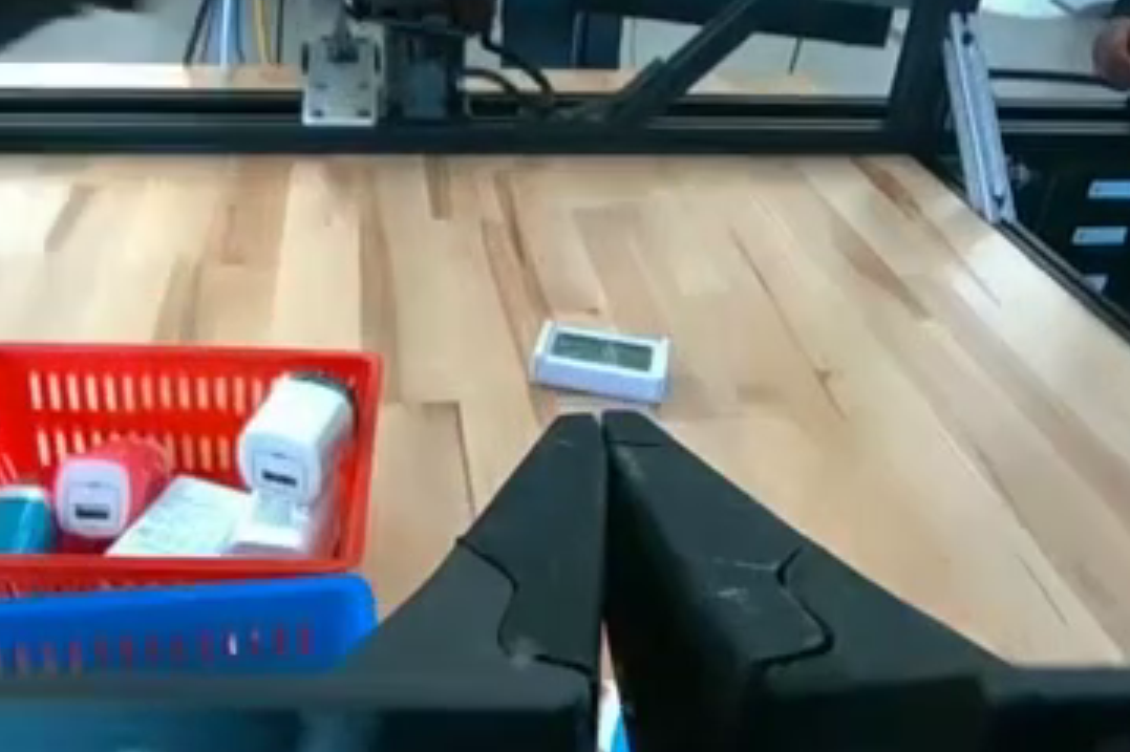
**Question:** Would the blue bin at column 228, row 627 be on the right or left hand side of a person facing the camera head-on?
**Answer:** right

**Question:** To push the white charger block at column 297, row 432 off the nearer of the photo's left and right edges, which side of it do I poke, left or right?
**Answer:** right

